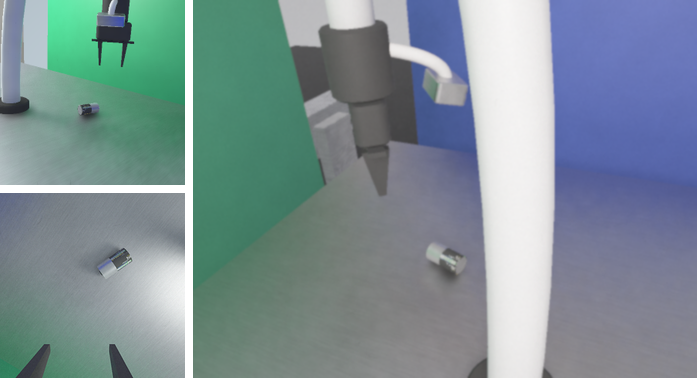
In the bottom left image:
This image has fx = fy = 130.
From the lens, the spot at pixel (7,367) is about 45.0 centimetres away.
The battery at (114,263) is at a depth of 19.1 centimetres.
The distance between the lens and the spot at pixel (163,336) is 25.2 centimetres.
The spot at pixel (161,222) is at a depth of 20.3 centimetres.
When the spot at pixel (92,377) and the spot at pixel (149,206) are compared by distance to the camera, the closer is the spot at pixel (149,206).
